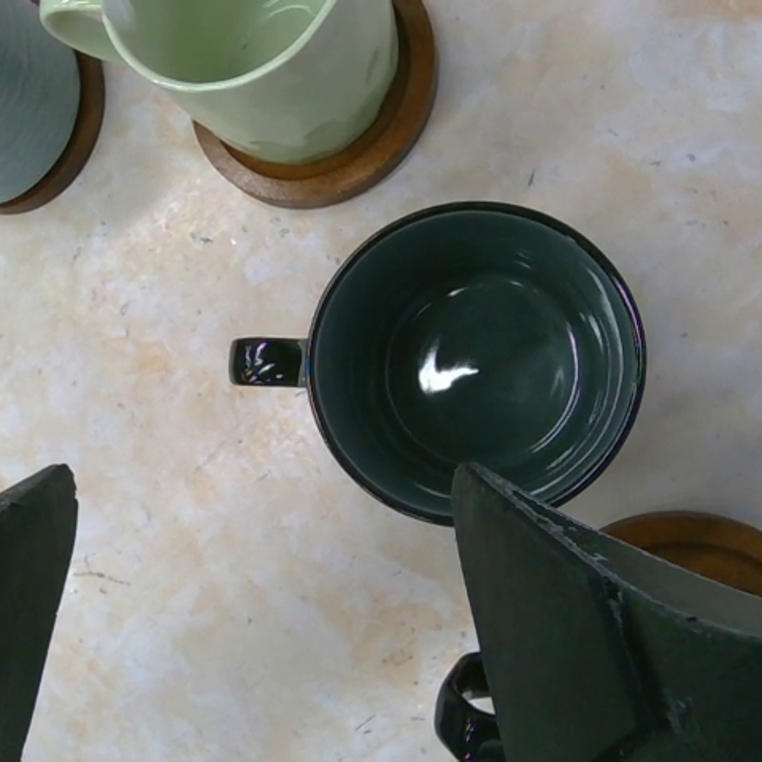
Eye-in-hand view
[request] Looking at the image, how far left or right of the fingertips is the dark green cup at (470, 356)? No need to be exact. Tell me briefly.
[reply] For the dark green cup at (470, 356): 3 inches to the right.
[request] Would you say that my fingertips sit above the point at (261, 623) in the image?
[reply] Yes.
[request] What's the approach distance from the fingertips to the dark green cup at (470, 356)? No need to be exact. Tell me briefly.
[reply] Roughly 4 inches ahead of the tips.
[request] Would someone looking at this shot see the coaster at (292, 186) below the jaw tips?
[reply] No.
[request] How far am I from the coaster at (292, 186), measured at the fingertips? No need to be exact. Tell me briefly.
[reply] The coaster at (292, 186) is 7 inches away.
